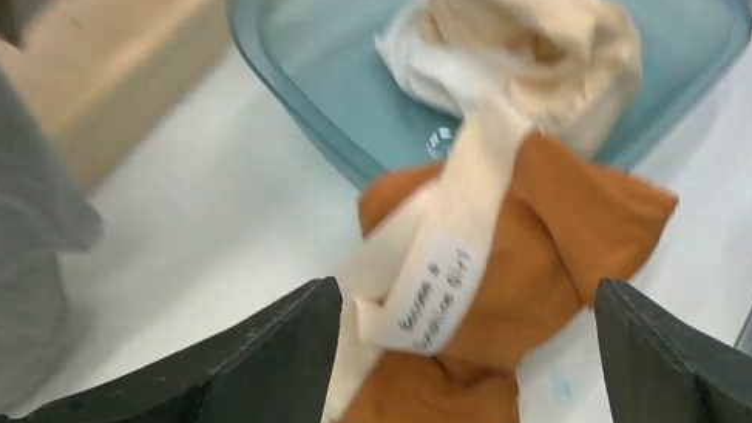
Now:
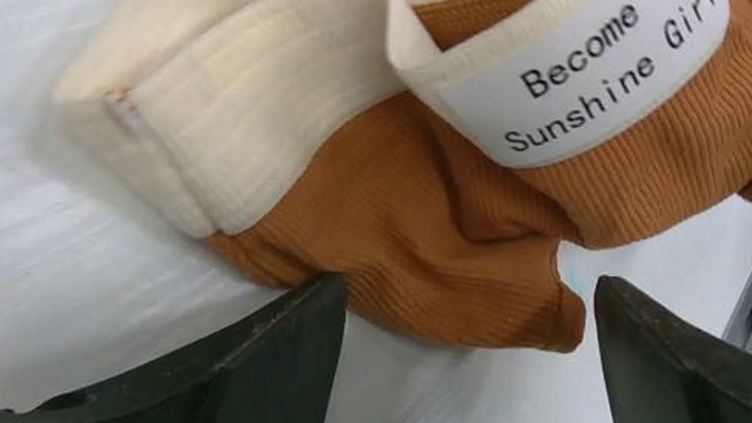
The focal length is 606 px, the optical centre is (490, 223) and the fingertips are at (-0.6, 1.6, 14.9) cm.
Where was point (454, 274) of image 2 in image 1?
[449, 406]
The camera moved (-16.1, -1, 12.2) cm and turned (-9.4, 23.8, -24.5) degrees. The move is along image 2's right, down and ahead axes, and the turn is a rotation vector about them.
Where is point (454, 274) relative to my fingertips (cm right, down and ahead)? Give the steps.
Same point in image 1: (449, 406)
Lens distortion: small
Without the rotation = (449, 406) rotated by (9.4, -23.8, 24.5) degrees = (123, 227)
Disparity in x = 123 - 454 = -331 px
Pixels from centre = 123 - 490 = -367 px
Depth = (focal length * move right - pixels from centre * move ahead) / disparity = (606 * (-16.1) - (-367) * 12.2) / (-331) = (-9756.6 - (-4477.4)) / (-331) = -5279.2 / (-331) = 15.9 cm
Right of the camera = (x - centre x) * depth / focal length = (454 - 490) * 15.9 / 606 = -0.9 cm
Down from the camera = (y - centre y) * depth / focal length = (274 - 223) * 15.9 / 606 = 1.3 cm
Offset = (right, down, depth) - fingertips = (-0.9, 1.3, 15.9) - (-0.6, 1.6, 14.9) = (-0.3, -0.3, 1.0) cm
Would the fingertips close on that exact spot? maybe
